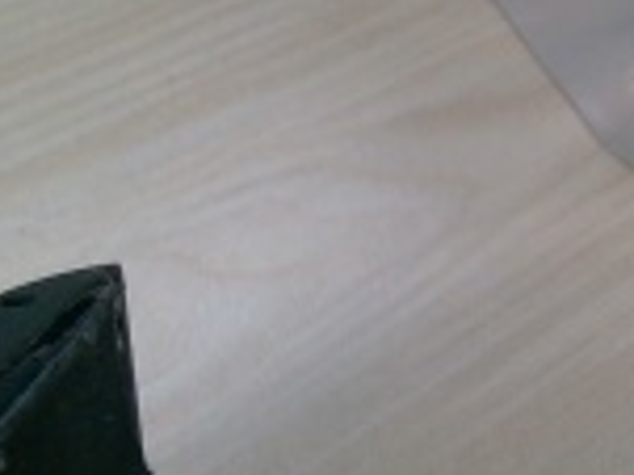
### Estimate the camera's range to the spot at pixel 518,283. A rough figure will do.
186 millimeters

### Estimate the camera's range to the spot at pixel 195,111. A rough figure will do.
215 millimeters

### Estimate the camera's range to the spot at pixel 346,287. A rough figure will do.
190 millimeters

